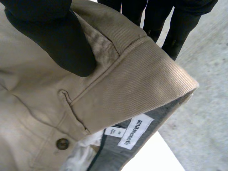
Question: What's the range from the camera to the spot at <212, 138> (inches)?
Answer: Roughly 20.6 in from the viewpoint.

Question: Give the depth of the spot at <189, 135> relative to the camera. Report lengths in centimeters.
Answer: 56.4 cm from the camera.

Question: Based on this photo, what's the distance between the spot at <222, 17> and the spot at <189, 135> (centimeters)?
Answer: About 47.2 cm, straight-line.

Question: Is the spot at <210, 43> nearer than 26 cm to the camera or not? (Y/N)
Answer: N.

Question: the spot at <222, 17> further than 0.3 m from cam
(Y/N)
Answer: Y.

